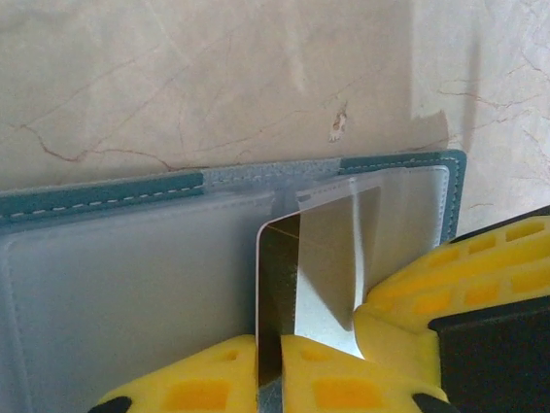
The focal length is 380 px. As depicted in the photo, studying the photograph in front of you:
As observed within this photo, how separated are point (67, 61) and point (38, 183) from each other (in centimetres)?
2.3

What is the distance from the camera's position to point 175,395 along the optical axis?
0.07 m

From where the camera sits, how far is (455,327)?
8.1 cm

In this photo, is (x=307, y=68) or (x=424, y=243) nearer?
(x=307, y=68)

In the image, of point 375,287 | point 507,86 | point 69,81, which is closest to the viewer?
point 69,81

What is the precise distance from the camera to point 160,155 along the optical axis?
0.264 ft

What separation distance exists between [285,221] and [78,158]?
49 mm

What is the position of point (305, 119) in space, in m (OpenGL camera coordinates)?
(0.008, 0.023, -0.099)

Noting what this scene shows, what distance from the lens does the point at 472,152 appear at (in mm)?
147

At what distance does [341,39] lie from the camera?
0.10 m

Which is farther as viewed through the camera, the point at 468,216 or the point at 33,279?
the point at 468,216

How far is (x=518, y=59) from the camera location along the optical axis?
148mm

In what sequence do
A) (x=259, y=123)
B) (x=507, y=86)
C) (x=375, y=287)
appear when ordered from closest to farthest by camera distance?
(x=259, y=123)
(x=375, y=287)
(x=507, y=86)

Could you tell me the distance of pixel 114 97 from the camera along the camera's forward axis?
0.238ft

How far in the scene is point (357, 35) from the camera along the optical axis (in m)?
0.10

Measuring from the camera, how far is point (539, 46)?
0.15 m

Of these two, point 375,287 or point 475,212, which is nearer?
point 375,287

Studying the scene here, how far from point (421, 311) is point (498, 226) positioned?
48mm

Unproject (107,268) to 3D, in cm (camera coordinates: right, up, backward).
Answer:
(-3.5, -1.3, -7.8)

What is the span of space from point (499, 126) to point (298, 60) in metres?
0.10

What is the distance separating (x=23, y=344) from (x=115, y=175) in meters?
0.04

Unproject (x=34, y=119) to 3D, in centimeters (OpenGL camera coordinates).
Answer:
(-4.3, 1.5, -6.6)
